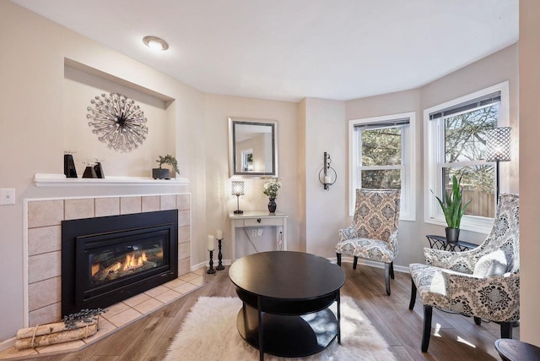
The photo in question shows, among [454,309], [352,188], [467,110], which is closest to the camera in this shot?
[454,309]

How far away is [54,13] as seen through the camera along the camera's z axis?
1.70 metres

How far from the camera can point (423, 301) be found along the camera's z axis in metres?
1.63

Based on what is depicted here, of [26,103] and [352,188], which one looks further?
[352,188]

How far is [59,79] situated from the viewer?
181 cm

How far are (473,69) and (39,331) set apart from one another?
448 centimetres

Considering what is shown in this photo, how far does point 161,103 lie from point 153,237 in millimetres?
1650

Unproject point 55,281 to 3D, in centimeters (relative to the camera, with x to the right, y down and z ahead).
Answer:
(-173, 82, 179)

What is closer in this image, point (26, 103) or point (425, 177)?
point (26, 103)

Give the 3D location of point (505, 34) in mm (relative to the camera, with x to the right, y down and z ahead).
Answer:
(2003, -1240, 1884)

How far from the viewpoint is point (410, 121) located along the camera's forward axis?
3.04 meters

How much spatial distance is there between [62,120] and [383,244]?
339 cm

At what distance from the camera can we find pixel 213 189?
323 cm

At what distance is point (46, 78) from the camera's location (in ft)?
5.72

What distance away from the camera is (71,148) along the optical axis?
6.75 ft

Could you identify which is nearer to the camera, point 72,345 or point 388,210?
point 72,345

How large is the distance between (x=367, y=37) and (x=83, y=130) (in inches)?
109

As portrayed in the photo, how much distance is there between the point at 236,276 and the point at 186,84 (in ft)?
8.09

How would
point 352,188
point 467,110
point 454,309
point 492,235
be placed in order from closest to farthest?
point 454,309 → point 492,235 → point 467,110 → point 352,188

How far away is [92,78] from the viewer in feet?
7.11

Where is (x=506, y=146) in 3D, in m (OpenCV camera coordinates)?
(2.03, -0.29, 1.90)

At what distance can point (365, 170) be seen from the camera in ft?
11.2

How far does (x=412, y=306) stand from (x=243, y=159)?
2614mm
